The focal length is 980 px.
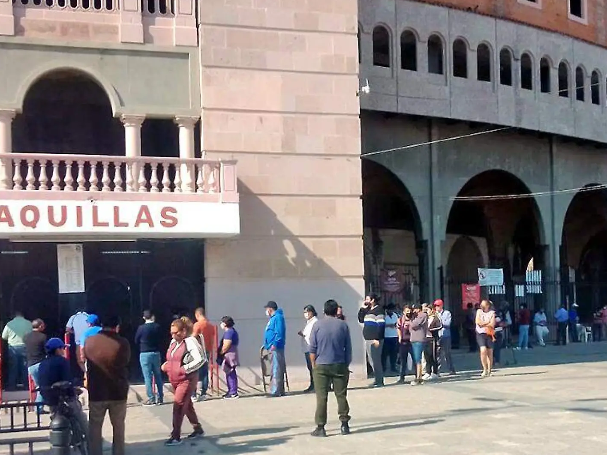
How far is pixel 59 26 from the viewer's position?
1813 centimetres

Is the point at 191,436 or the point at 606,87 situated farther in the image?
the point at 606,87

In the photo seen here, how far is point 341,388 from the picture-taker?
471 inches

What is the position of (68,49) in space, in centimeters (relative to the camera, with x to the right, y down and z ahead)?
(-431, -328, 1813)

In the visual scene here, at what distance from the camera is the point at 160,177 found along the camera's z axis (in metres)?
20.3

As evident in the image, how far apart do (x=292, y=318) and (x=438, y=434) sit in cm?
738

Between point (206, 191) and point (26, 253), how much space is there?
3596 millimetres

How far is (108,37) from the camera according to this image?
60.2 feet

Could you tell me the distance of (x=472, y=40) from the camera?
29.5 metres

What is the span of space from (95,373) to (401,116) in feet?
64.4

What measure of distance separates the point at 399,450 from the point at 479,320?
925 cm

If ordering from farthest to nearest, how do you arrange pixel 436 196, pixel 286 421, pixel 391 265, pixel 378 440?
pixel 391 265, pixel 436 196, pixel 286 421, pixel 378 440

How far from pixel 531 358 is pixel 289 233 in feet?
35.0

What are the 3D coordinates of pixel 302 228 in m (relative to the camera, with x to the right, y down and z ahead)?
(-0.01, 0.03, 19.02)

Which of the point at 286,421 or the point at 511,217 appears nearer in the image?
the point at 286,421

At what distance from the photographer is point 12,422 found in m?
12.0

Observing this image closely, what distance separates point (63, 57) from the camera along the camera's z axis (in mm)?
18127

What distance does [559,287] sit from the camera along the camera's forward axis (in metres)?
34.8

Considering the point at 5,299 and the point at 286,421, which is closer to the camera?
the point at 286,421

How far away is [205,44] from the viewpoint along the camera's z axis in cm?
1855

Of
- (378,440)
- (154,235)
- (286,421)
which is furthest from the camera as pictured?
(154,235)

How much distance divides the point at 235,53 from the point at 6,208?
5.21 m

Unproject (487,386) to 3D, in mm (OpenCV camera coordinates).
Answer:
(3371, 2915, 17940)
